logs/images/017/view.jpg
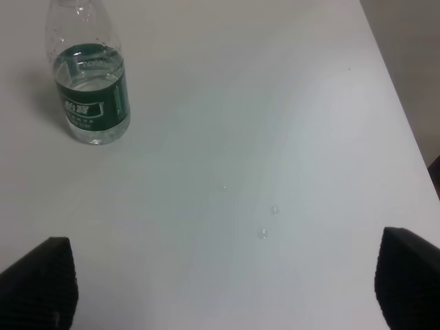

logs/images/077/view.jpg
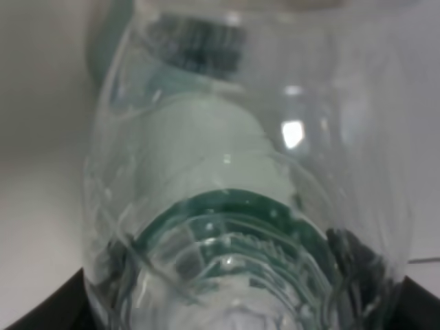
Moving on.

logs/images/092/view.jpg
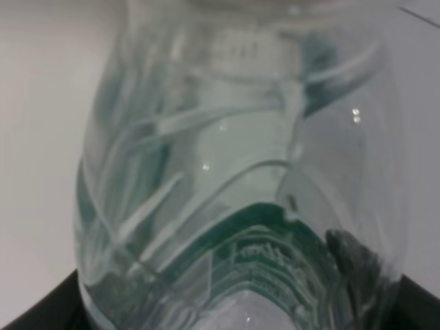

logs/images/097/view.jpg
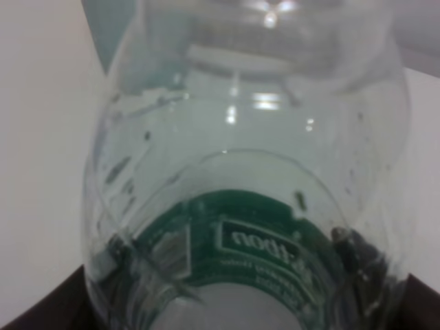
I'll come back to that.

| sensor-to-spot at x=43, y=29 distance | 14 in. |
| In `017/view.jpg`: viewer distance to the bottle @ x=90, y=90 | 14 in. |
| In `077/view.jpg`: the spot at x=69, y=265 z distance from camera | 9 in. |
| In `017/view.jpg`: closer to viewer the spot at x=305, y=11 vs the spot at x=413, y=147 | The spot at x=413, y=147. |
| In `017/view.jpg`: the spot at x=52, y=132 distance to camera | 16 in. |
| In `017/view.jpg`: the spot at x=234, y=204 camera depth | 15 in. |
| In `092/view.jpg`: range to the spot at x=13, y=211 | 10 in. |
